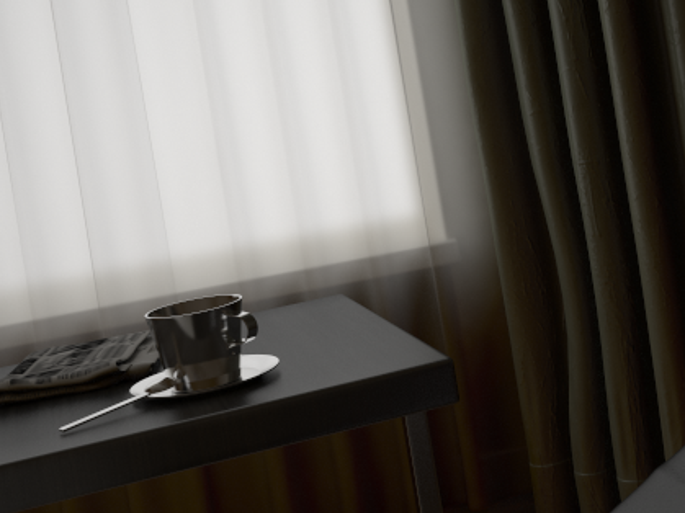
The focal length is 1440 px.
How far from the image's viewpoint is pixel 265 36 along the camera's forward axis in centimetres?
239

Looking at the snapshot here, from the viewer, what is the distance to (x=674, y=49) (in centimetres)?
204

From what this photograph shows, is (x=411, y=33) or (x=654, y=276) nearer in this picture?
(x=654, y=276)

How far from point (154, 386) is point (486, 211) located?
1.10 m

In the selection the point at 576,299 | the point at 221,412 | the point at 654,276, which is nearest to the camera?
the point at 221,412

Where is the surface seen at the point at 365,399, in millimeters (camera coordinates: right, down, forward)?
(23, 133, 1406)

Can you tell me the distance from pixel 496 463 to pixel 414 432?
0.84m

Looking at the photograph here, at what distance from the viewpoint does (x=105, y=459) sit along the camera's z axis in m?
1.36

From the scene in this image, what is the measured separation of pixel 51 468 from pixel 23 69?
3.84ft

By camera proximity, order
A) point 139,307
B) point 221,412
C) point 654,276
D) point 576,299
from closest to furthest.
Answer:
point 221,412, point 654,276, point 576,299, point 139,307

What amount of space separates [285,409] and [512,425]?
1.18 meters

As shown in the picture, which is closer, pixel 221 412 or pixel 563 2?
pixel 221 412

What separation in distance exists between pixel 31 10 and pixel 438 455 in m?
1.01

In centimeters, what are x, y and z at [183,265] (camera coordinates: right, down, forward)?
(-26, 1, 246)

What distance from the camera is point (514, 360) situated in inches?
94.9

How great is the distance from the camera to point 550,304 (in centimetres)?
239

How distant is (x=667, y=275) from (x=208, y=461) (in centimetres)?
96

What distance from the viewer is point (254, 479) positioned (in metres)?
2.51

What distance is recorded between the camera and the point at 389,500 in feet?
8.29

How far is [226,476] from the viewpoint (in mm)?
2511

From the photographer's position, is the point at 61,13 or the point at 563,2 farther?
the point at 61,13

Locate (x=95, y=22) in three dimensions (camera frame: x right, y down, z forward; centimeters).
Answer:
(-40, -38, 237)

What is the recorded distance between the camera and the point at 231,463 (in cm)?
251
